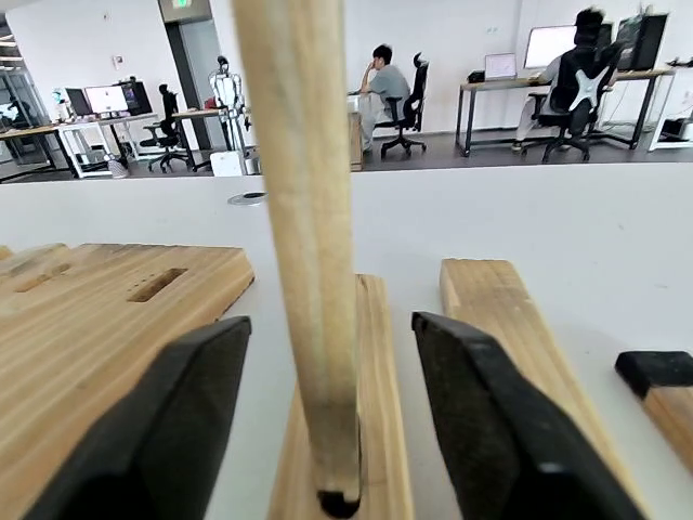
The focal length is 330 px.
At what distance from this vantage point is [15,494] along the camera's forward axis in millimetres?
92

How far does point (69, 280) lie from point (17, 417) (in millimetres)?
122

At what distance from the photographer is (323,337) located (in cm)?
6.5

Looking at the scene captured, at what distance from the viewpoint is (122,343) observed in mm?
149

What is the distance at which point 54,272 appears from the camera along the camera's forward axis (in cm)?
22.2

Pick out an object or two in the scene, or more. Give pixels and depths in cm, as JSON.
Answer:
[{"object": "thin crossbar", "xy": [309, 216], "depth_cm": 5.2}]

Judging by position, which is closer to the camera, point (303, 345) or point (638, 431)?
point (303, 345)

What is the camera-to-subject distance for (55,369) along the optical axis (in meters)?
0.138

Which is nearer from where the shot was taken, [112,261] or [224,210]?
[112,261]

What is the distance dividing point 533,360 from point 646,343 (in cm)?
7.5

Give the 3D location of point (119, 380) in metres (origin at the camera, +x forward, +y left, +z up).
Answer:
(0.135, 0.090, -0.037)

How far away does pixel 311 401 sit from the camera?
0.245 ft

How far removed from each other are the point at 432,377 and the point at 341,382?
0.097 ft

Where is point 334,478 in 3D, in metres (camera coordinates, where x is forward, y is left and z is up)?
(0.084, 0.002, -0.048)

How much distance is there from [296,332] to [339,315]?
10 mm

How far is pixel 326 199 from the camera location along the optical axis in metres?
0.051

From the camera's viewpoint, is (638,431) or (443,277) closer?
(638,431)

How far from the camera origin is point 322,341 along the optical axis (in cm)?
6.6
